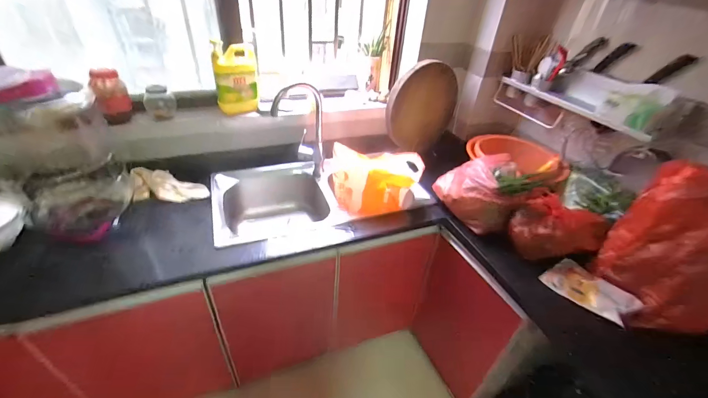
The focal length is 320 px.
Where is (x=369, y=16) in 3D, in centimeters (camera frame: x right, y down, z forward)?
(6.8, -81.6, 141.7)

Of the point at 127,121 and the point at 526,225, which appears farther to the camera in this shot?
the point at 127,121

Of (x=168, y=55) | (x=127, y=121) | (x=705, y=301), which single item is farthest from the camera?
(x=168, y=55)

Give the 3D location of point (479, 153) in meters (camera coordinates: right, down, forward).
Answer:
(0.471, -0.172, 1.196)

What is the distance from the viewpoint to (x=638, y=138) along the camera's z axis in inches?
36.10

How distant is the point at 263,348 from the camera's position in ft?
3.94

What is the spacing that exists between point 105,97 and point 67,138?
0.661 ft

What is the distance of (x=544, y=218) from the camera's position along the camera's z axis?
92.4 cm

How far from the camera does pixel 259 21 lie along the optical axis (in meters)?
1.27

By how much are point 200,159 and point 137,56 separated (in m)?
0.42

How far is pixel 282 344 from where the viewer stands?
1.21 meters

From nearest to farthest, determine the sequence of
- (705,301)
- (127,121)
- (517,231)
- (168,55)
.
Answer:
1. (705,301)
2. (517,231)
3. (127,121)
4. (168,55)

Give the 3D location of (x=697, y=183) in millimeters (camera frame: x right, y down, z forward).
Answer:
(879, -40, 814)

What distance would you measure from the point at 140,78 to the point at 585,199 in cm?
163.1

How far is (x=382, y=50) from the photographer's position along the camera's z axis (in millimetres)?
1484

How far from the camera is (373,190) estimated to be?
1.09 meters

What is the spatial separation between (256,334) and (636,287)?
1.21 m

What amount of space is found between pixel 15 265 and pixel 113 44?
29.89 inches

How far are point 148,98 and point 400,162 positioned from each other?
887mm

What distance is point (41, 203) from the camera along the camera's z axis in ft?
2.79

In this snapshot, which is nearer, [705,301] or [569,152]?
[705,301]

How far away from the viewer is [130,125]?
108.8 cm

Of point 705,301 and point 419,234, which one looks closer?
point 705,301
